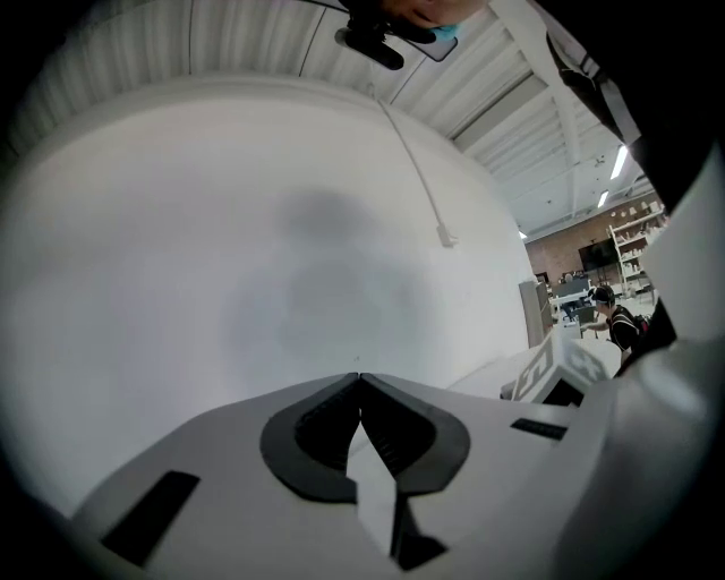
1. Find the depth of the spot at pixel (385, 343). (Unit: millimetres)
That's 455 mm.
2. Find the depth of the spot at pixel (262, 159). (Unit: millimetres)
That's 406 mm.
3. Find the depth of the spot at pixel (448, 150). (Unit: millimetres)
That's 1136 mm.
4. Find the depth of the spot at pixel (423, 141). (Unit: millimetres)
That's 936 mm.
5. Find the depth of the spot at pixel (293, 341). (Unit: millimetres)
That's 356 mm.
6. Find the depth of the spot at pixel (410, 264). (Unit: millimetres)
That's 562 mm.
